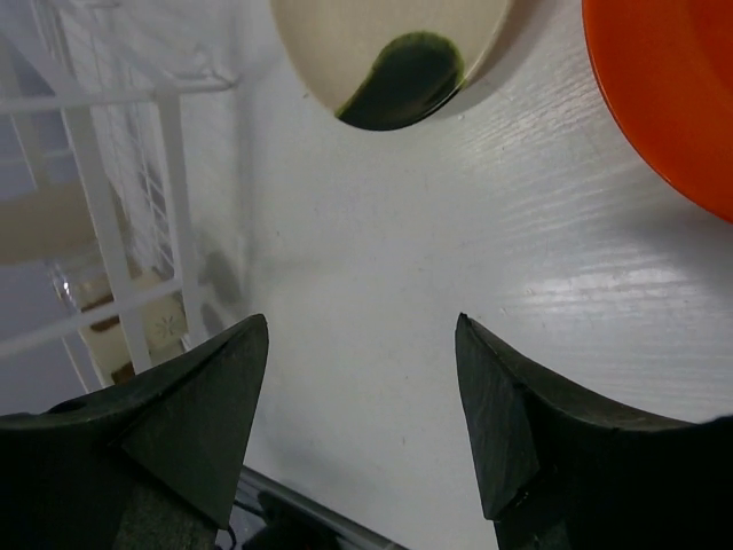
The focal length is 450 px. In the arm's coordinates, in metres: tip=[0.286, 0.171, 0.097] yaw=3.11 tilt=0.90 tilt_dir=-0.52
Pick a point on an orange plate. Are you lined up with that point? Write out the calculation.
Orange plate: pixel (660, 52)
Going straight down, the gripper lands at: (508, 253)
Gap right in the picture: about 0.042 m
Gap up in the picture: about 0.082 m
Picture right, in the arm's axes = (cos(yaw), sin(yaw)) = (cos(3.11), sin(3.11)) = (-1.000, 0.032)
Picture up, in the arm's axes = (-sin(yaw), cos(yaw)) = (-0.032, -1.000)
Move = gap right * picture right + gap up * picture up = 0.042 * (-1.000, 0.032) + 0.082 * (-0.032, -1.000) = (-0.045, -0.081) m
Goal = tip + move = (0.286, 0.171) + (-0.045, -0.081) = (0.241, 0.090) m
Length of the move = sqrt((-0.045)^2 + (-0.081)^2) = 0.093 m
Lined up (within 0.02 m)? 0.093 >= 0.02, so no
